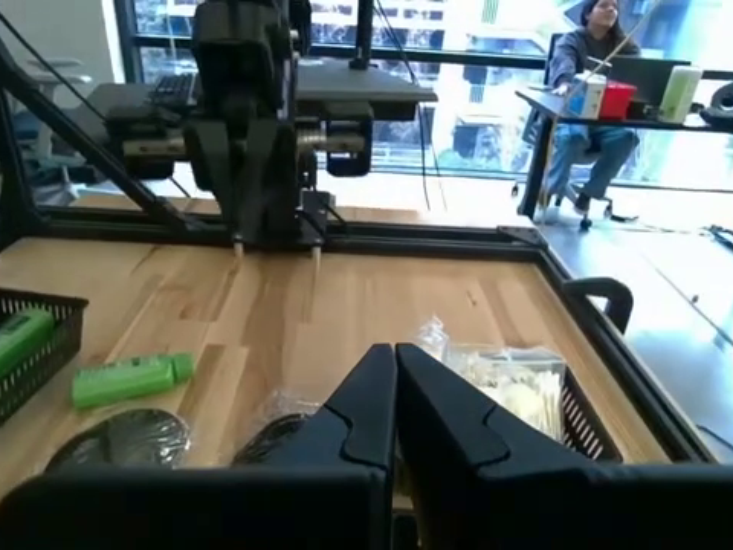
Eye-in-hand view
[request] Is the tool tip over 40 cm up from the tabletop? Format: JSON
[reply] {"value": false}
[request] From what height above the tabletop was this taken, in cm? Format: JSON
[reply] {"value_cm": 31.4}
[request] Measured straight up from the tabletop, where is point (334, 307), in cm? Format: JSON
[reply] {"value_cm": 0.0}
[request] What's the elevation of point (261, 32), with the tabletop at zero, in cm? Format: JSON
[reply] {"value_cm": 29.1}
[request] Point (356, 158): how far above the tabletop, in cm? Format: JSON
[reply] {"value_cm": 20.7}
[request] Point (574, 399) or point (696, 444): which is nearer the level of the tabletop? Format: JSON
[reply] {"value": "point (696, 444)"}
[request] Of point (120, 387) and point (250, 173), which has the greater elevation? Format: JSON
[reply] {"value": "point (250, 173)"}
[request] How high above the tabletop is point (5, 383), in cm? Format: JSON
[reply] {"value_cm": 4.4}
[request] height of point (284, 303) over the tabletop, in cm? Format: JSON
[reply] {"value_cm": 0.0}
